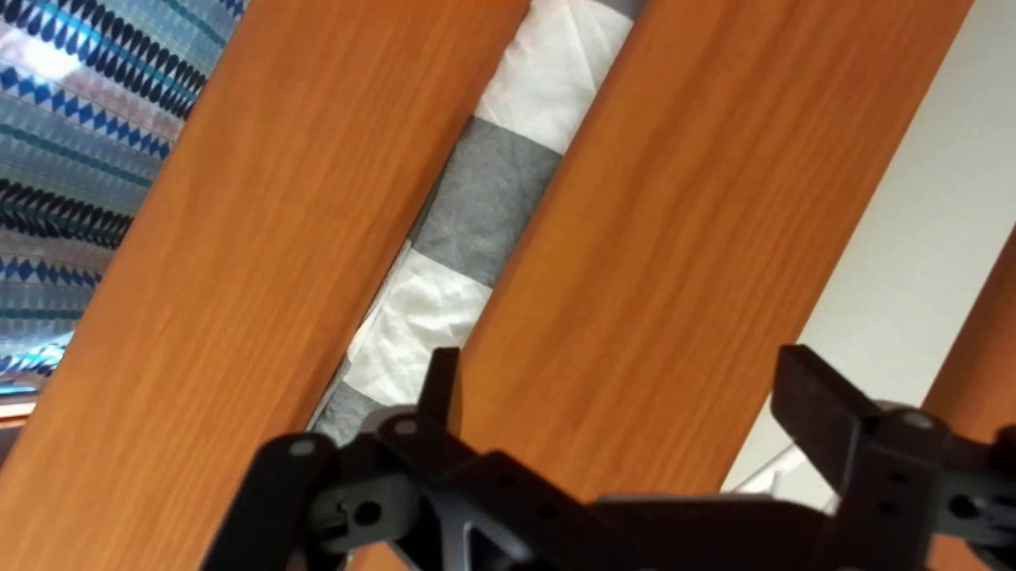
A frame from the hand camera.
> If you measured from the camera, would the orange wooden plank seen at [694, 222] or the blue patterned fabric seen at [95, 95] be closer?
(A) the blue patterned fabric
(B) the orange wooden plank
B
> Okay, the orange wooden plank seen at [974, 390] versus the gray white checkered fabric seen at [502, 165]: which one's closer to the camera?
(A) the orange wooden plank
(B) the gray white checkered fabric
A
